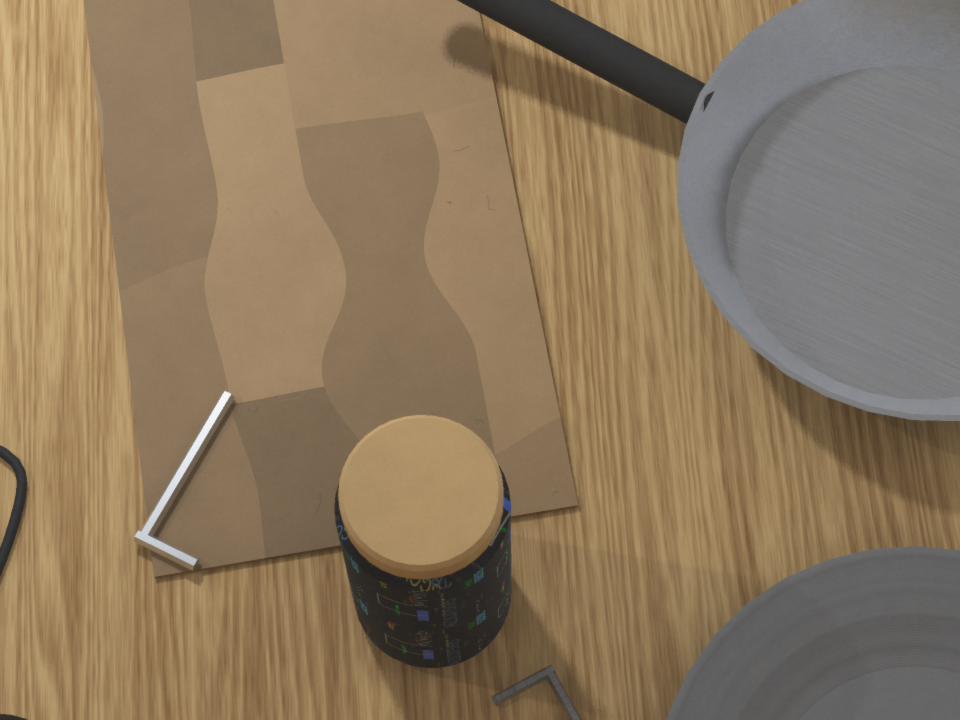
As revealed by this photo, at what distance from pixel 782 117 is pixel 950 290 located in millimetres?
125

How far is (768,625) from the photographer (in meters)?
1.05

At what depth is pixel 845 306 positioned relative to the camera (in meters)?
1.13

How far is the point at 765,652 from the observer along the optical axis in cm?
104.8

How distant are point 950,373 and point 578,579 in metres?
0.21

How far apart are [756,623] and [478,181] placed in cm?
27.0

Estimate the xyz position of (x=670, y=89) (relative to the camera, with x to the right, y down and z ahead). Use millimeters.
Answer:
(94, -134, 1127)

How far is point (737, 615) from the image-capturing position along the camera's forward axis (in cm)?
104.8

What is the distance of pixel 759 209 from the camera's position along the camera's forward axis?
1.15 m

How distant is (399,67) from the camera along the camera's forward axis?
1.18 m

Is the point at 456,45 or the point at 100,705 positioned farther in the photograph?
the point at 456,45

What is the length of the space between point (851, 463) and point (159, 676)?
34.5 centimetres

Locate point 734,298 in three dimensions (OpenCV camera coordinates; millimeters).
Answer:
(124, -30, 1110)

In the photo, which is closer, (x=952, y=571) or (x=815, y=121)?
(x=952, y=571)

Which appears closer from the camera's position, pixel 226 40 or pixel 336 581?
pixel 336 581

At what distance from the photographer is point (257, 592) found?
3.539ft

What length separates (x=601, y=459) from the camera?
1102mm
